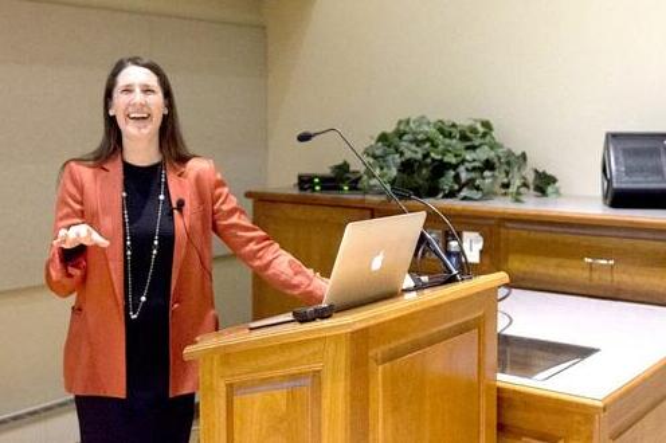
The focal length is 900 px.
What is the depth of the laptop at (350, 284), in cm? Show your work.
Opposite edges: (248, 327), (425, 213)
Physical span ≈ 39.5 cm
Apparent span = √((425 − 248)² + (327 − 213)²) = 211 px
Distance from the camera = focal length × physical span / apparent span = 900 × 39.5 / 211 = 168.5 cm
